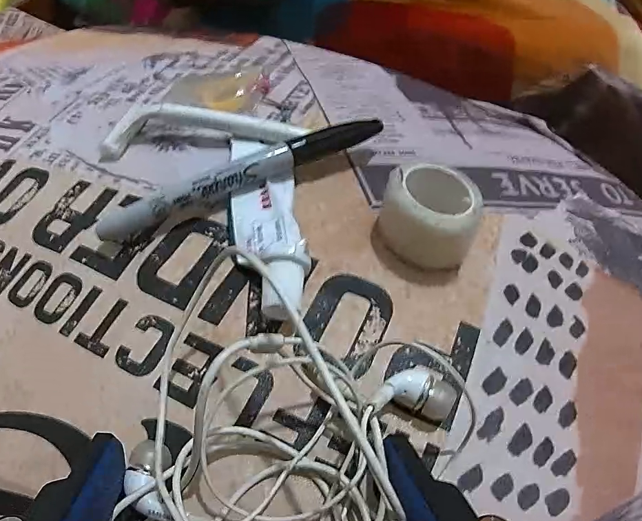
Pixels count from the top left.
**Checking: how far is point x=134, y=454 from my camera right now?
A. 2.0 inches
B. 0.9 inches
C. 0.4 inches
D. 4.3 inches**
D.

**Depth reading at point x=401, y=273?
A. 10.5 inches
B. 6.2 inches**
B.

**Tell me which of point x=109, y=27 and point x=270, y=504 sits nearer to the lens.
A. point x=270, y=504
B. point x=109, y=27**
A.

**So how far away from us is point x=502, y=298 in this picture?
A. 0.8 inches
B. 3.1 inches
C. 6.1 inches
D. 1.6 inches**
C.

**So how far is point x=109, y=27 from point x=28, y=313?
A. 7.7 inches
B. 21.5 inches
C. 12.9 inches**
C.

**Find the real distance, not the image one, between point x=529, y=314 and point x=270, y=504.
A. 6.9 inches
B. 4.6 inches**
B.

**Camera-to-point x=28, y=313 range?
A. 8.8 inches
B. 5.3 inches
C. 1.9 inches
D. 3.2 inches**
B.

